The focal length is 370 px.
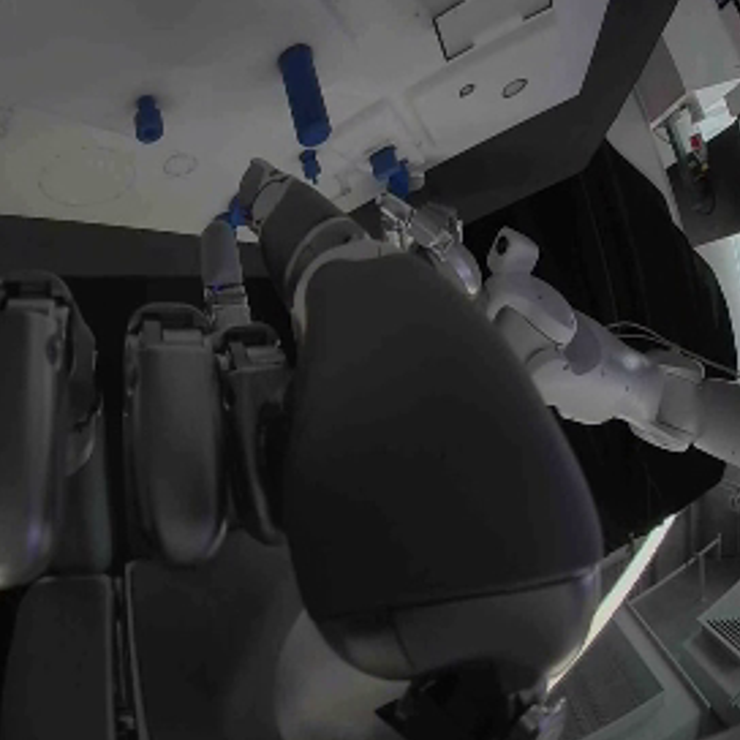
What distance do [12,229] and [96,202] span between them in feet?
0.230

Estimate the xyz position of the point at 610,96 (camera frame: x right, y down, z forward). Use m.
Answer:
(0.310, -0.251, 0.350)

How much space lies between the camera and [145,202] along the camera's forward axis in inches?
8.77

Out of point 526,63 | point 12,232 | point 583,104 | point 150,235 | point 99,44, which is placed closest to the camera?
point 99,44

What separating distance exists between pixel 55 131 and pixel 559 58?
35.0 centimetres

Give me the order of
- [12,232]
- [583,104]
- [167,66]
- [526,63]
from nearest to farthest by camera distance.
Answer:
[167,66], [12,232], [526,63], [583,104]

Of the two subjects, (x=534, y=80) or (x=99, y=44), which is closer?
(x=99, y=44)

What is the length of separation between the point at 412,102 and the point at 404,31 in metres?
0.074

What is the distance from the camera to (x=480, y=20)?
0.151 meters

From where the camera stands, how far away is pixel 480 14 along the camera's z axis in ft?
0.485

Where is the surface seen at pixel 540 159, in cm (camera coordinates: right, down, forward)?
(27.6, -25.2, 50.7)

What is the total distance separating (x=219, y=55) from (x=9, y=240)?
21.3 centimetres

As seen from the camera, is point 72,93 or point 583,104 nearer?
point 72,93

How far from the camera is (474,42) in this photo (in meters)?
0.168

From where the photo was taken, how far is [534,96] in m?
0.286

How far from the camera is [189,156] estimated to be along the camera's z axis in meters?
0.197

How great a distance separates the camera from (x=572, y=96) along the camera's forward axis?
32.0cm

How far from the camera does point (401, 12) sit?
0.150 m

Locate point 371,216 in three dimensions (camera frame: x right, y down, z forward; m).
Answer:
(0.005, -0.168, 0.486)

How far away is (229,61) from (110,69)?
0.052m

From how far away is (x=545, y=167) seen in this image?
55.7 cm

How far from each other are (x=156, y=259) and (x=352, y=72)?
0.905 feet

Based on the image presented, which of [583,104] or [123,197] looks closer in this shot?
[123,197]
